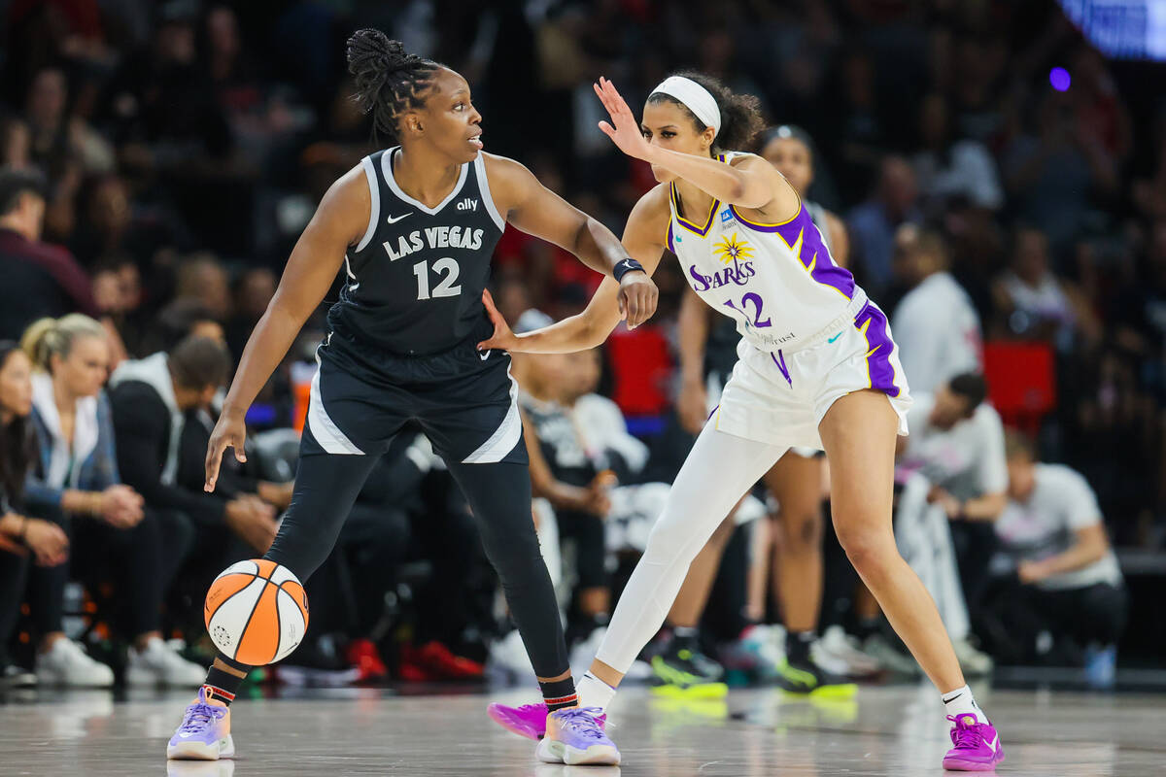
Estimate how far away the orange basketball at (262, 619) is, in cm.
885.9
